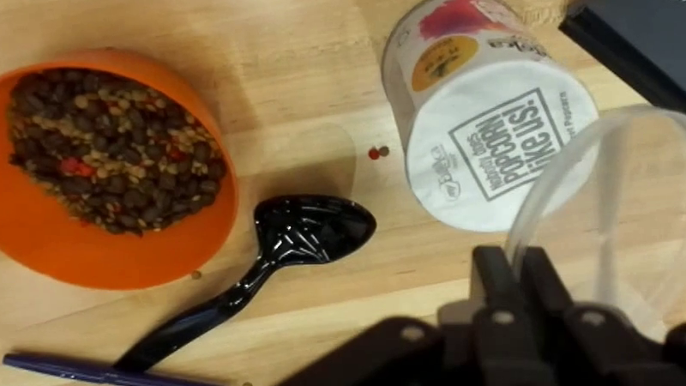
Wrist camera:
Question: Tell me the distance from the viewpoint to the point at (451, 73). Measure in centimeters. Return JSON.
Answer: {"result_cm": 22.3}

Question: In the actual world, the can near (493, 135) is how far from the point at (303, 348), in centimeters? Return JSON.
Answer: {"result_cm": 24.8}

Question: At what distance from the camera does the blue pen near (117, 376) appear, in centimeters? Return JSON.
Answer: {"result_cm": 40.9}

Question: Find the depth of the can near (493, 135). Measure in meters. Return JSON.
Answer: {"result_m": 0.229}

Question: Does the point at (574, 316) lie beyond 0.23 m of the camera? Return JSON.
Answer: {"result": false}

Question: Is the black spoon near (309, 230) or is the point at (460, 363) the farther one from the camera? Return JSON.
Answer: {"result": "black spoon near (309, 230)"}

